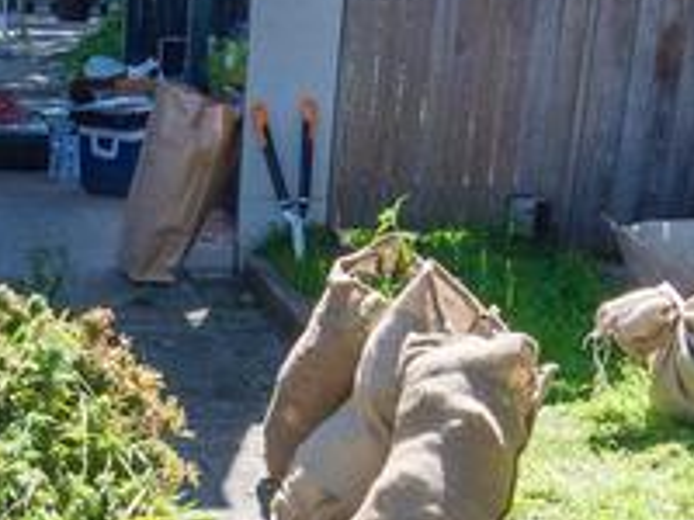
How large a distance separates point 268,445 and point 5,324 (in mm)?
1241

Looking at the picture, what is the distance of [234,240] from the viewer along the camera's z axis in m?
6.90

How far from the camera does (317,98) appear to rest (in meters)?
6.61

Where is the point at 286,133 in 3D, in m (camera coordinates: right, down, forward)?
(-0.29, -0.58, 6.67)

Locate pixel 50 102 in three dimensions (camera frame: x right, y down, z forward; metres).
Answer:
(-2.41, -1.28, 11.63)

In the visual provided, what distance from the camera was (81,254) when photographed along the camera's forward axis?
7.02 metres

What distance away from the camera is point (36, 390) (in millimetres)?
3135

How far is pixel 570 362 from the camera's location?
532cm

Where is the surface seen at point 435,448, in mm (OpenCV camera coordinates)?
(213, 469, 3635)

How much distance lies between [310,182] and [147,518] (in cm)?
433

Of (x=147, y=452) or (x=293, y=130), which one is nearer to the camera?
(x=147, y=452)

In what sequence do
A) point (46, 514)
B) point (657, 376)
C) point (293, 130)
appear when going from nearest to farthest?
point (46, 514)
point (657, 376)
point (293, 130)

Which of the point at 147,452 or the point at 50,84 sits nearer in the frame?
the point at 147,452

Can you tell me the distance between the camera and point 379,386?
3913 mm

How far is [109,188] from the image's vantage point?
27.3ft

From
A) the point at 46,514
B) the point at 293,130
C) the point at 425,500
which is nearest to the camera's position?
the point at 46,514

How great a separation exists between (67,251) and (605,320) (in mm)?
3025

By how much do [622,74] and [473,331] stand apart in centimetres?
321

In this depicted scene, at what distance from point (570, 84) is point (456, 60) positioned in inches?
21.9

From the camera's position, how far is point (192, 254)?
22.6 ft

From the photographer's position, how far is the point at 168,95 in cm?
647

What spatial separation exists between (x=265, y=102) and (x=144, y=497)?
3.94m

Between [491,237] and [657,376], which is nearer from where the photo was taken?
[657,376]
